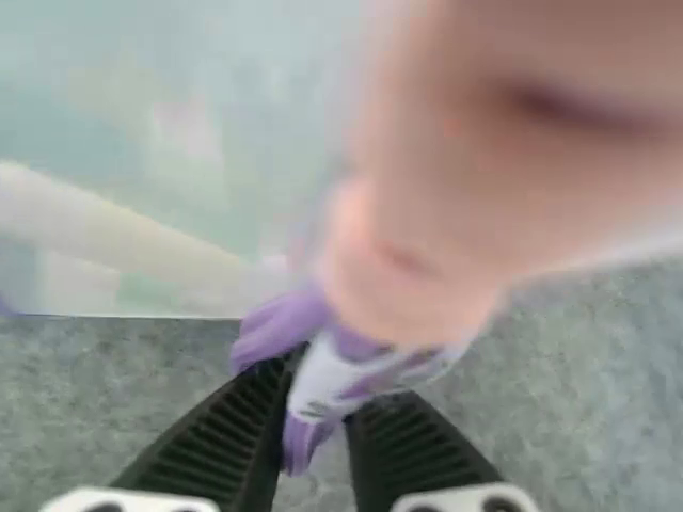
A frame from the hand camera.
Depth to the spot at pixel [11, 416], please. (in m) A rough figure will do. Reply in plain English.
=> About 0.18 meters from the camera.
Could you work out the distance between the purple-and-white pen near [342, 385] and the spot at pixel [332, 111], in m? A rough figure will do. Reply in plain English.
=> Looks like 0.12 meters.
I need to know which of the spot at pixel [59, 156] and the purple-and-white pen near [342, 385] is farther from the camera. Reply in plain English.
=> The farther one is the spot at pixel [59, 156].
